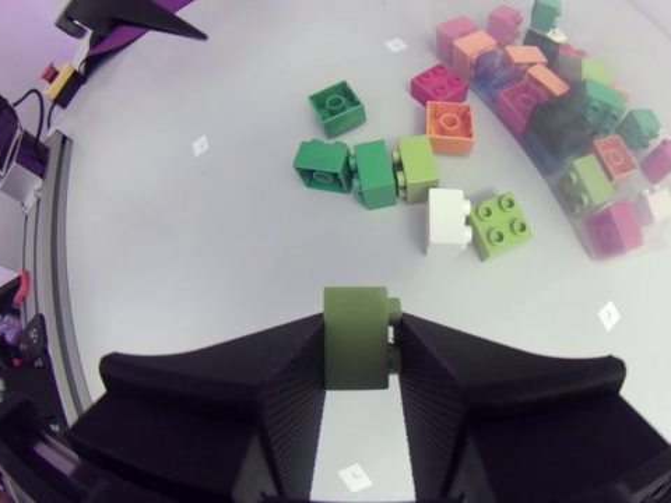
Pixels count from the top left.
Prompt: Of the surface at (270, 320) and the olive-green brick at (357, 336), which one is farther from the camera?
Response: the surface at (270, 320)

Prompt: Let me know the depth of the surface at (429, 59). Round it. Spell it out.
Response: twenty-three centimetres

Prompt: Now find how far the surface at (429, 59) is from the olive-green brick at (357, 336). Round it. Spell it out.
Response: twenty-five centimetres

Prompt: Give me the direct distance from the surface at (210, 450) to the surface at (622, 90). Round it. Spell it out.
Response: seventeen centimetres

